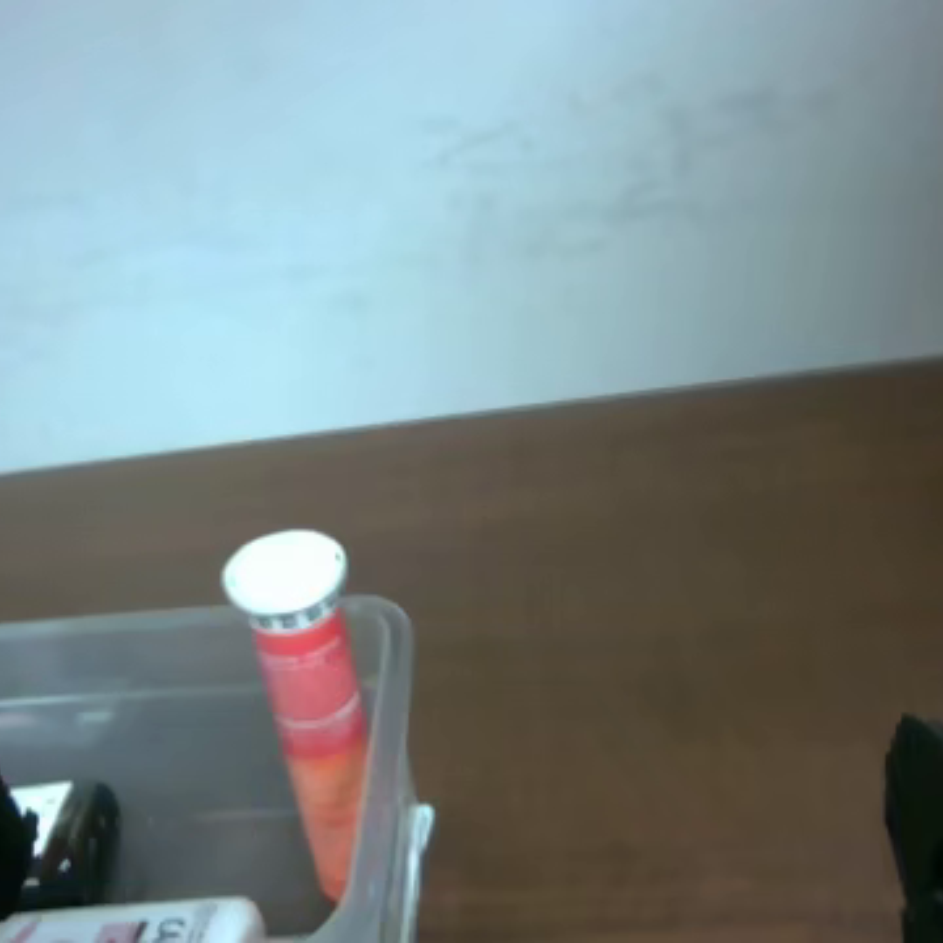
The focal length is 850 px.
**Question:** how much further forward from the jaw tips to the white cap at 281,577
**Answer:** 133 mm

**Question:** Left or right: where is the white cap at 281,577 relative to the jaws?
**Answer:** Left

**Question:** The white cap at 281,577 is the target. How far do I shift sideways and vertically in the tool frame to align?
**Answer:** Left 37 mm; down 56 mm

